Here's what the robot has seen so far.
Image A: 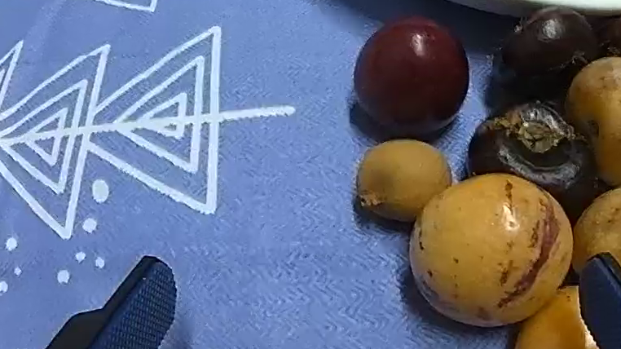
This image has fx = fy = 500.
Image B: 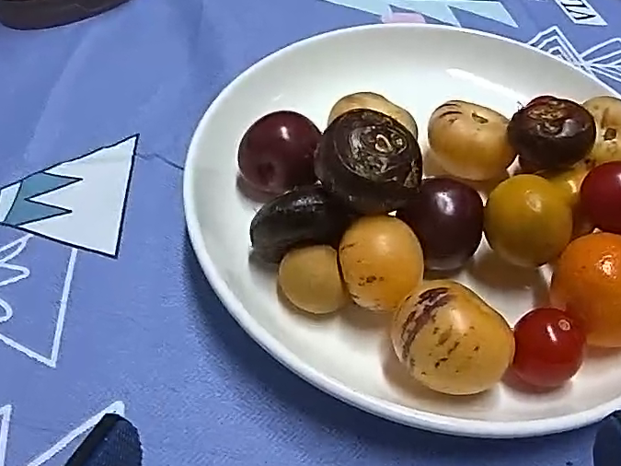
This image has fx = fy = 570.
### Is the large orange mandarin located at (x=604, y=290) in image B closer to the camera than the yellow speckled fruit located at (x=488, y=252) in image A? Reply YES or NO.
NO

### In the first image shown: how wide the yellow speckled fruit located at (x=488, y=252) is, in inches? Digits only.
1.7

